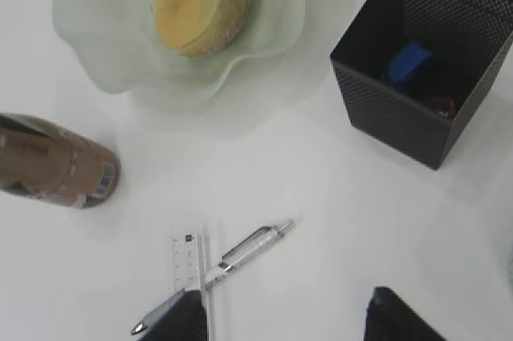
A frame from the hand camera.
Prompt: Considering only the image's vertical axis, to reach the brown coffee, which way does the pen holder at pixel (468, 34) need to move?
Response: down

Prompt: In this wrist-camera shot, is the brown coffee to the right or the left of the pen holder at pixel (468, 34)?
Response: left

